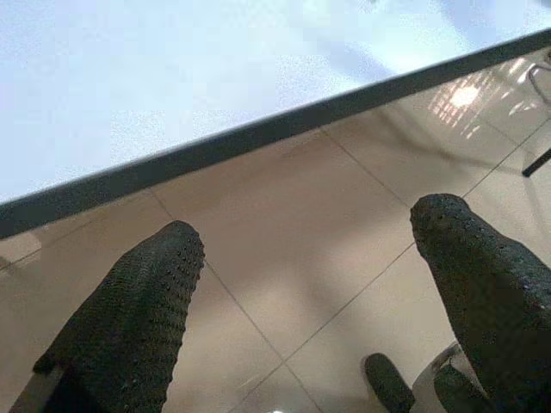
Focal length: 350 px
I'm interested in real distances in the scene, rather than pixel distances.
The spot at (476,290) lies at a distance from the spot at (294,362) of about 75.5 centimetres.
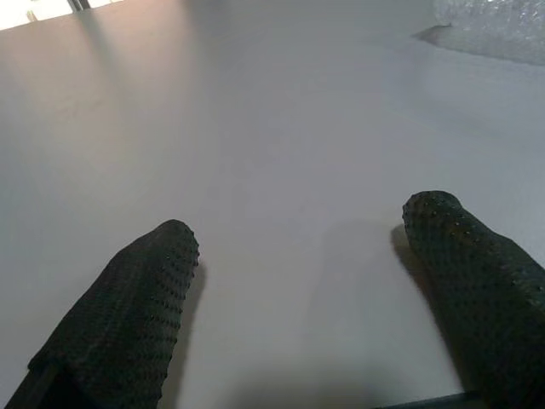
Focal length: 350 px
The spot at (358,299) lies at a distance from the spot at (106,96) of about 24.6 centimetres.
